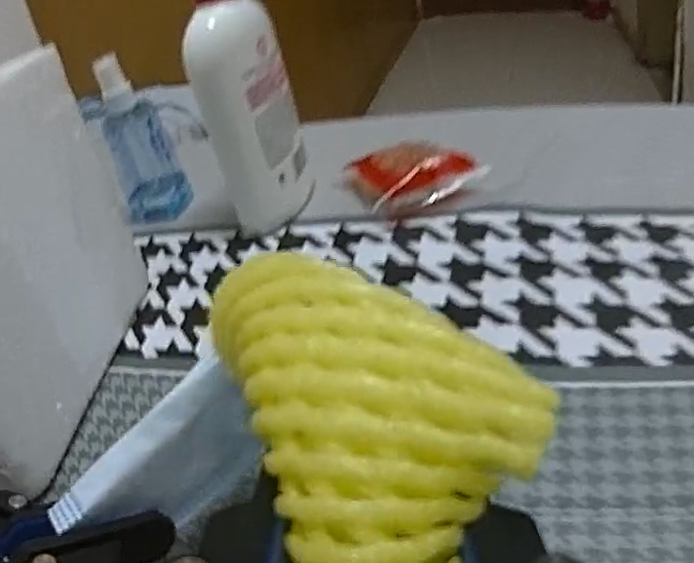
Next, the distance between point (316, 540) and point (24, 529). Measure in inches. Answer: Around 5.2 inches
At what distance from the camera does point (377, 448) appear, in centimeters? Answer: Around 8.1 centimeters
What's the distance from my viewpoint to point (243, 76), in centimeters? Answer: Around 31.9 centimeters
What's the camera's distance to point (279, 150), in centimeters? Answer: Around 35.7 centimeters
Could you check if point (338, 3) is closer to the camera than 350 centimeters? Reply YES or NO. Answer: YES
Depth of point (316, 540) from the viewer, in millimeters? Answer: Around 80 millimeters
